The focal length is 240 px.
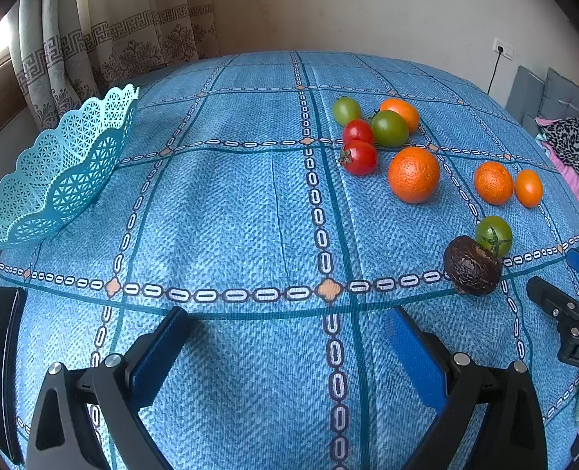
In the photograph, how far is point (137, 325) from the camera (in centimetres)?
10.3

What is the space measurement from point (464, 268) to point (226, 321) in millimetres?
124

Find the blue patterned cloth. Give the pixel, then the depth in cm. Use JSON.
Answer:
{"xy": [225, 220], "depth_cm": 14.4}

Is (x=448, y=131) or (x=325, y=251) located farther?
(x=448, y=131)

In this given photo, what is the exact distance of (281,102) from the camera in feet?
0.788

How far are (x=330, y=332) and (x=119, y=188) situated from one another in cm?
19.1

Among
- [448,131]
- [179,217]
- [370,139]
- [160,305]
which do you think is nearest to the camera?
[160,305]

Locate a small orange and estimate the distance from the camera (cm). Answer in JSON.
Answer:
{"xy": [403, 113], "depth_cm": 18.6}

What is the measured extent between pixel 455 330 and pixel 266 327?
0.101 metres

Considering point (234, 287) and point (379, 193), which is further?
point (379, 193)

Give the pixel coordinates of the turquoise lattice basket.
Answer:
[58, 173]

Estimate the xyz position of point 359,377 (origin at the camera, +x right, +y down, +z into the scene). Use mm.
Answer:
(32, 65, 93)

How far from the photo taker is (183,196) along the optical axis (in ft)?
0.502

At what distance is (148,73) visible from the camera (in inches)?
15.28

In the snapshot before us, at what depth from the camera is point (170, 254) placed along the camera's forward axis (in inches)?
5.02

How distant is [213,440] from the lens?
7.3 centimetres

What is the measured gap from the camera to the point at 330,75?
0.956ft

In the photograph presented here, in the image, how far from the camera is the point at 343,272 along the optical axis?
12.3cm

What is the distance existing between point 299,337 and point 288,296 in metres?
0.022

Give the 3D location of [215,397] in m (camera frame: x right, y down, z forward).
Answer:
(-0.033, 0.072, 0.086)
